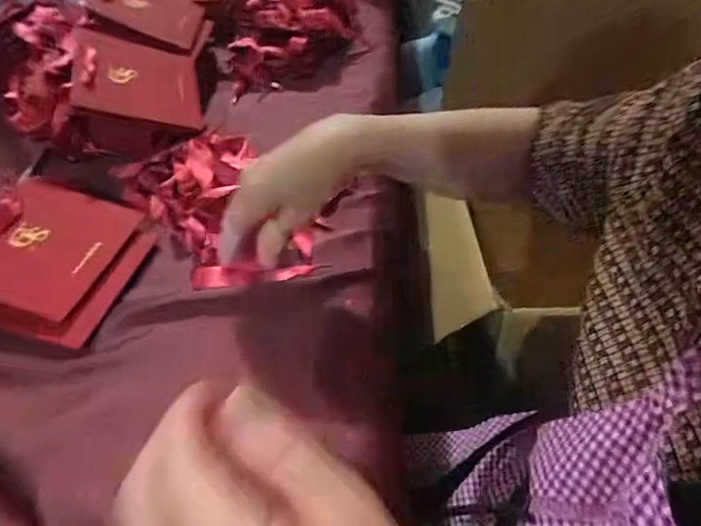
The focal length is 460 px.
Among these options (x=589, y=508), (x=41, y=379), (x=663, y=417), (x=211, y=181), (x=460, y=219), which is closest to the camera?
(x=663, y=417)

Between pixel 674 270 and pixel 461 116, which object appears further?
pixel 461 116

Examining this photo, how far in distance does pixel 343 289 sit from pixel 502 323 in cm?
20.7

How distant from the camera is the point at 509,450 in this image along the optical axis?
0.467 meters

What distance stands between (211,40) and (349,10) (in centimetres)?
22.9

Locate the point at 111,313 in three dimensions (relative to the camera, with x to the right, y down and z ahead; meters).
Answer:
(-0.224, 0.047, 0.419)

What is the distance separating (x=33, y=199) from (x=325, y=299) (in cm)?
32.2

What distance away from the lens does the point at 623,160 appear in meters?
0.304

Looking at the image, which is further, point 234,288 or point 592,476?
point 234,288

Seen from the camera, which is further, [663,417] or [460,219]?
[460,219]

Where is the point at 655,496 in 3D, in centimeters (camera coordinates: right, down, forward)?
(13.1, 10.0, 21.1)

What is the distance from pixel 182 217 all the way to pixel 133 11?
35.6 cm

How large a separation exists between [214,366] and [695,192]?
0.364 metres

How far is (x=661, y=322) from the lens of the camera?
0.271 m

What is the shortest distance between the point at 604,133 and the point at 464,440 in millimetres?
345

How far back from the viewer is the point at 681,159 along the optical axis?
25.8 centimetres

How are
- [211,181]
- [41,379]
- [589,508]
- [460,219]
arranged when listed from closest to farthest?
[589,508], [41,379], [211,181], [460,219]

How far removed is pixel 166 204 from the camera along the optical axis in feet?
1.595

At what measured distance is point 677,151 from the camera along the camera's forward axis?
259 millimetres

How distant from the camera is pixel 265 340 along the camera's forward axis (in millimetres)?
429

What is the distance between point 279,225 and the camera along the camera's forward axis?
37.5 centimetres

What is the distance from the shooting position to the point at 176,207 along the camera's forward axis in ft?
1.594

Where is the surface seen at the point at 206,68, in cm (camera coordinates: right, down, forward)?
(-22.2, -29.8, 69.8)
